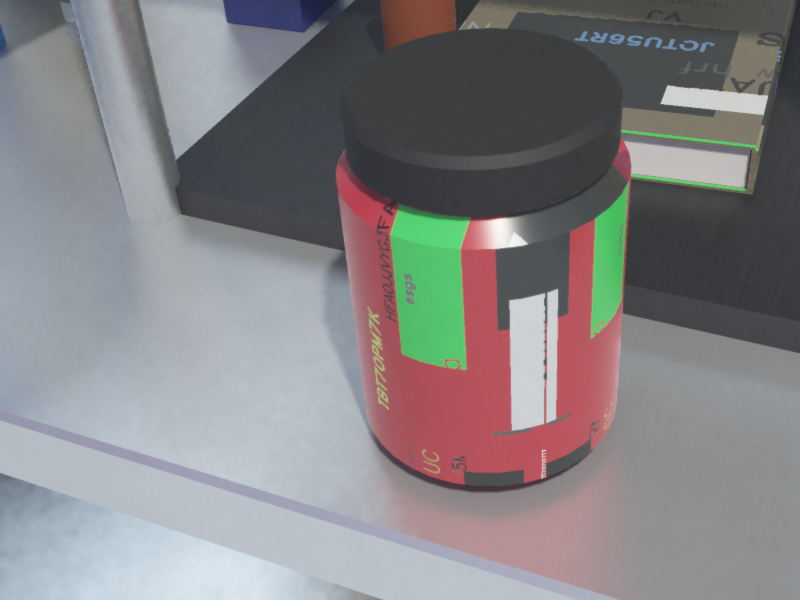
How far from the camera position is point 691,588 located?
263mm

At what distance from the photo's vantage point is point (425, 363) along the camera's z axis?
0.264 metres

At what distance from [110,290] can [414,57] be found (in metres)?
0.154

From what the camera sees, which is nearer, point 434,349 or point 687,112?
point 434,349

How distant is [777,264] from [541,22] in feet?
0.497

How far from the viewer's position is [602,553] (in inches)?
10.74

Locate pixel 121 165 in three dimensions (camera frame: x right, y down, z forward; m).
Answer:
(-0.095, -0.046, 0.386)

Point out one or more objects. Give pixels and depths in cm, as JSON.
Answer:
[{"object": "jar", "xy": [486, 250], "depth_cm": 23.8}]

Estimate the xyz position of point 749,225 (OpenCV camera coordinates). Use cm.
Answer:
(11.0, -2.3, 35.4)

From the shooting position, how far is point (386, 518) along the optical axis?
28.7 centimetres

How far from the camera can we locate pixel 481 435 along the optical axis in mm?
273

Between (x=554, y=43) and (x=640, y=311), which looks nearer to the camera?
(x=554, y=43)

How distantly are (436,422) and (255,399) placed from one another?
7.1 centimetres

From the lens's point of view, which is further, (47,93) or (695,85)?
(47,93)

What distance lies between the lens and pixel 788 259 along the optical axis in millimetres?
339

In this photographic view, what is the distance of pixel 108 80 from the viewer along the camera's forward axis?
36.4 centimetres

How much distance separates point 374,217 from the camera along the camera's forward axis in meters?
0.248

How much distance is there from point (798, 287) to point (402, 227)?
14.3cm
